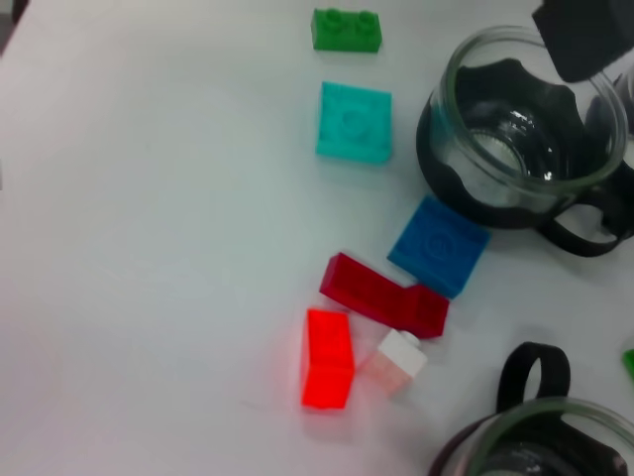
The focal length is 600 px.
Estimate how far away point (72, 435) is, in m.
0.20
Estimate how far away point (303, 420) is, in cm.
21.7
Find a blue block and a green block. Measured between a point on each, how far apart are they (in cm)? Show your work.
Blue block: pixel (355, 121), depth ~ 26.7 cm
Green block: pixel (340, 30), depth ~ 28.6 cm
Gap across the image ~ 4.7 cm
Depth gap = 28.6 - 26.7 = 1.9 cm
Total distance = sqrt(gap across the image**2 + depth gap**2) = sqrt(4.7**2 + 1.9**2) = 5.1 cm
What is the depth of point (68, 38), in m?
0.27
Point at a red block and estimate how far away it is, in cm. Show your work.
Location: (414, 309)
Edges: (325, 274), (444, 321)
Span in pixels = sqrt((444 - 325)**2 + (321 - 274)**2) = 128 px
Actual span ~ 5.0 cm
Depth = focal length * actual span / span in pixels = 600 * 5.0 / 128 = 23.4 cm
